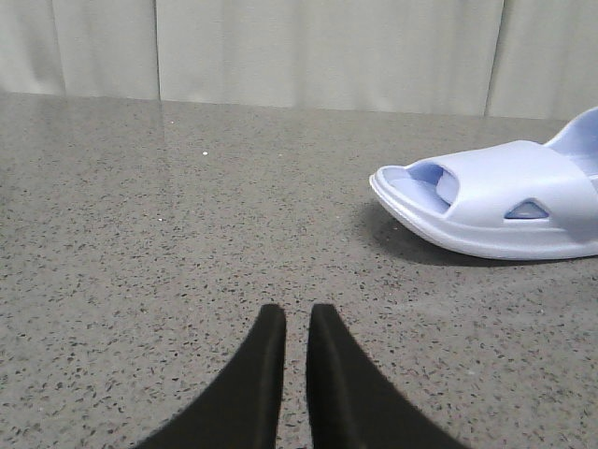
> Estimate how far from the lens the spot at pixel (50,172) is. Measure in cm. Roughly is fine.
Around 39 cm.
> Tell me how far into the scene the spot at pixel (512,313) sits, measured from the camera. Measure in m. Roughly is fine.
I'd estimate 0.25 m.
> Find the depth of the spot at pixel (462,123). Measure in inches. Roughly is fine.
Estimated at 23 in.
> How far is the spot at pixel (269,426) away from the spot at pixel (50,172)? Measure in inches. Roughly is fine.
approx 15 in
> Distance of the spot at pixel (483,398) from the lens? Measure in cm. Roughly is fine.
The spot at pixel (483,398) sits about 20 cm away.
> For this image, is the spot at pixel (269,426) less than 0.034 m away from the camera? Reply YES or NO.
NO
